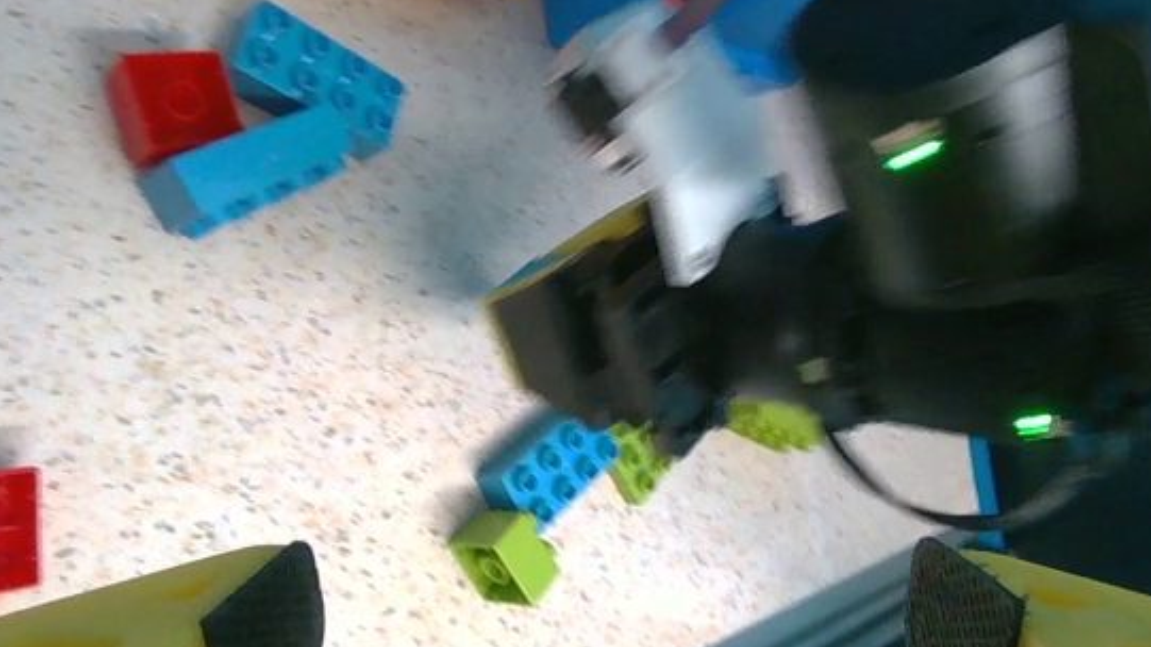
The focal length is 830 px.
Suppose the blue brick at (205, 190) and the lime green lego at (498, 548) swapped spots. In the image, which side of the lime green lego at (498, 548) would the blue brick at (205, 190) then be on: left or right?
right
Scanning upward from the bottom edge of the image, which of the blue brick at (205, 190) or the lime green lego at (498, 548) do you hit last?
the blue brick
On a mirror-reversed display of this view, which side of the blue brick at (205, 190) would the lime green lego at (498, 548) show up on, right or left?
left
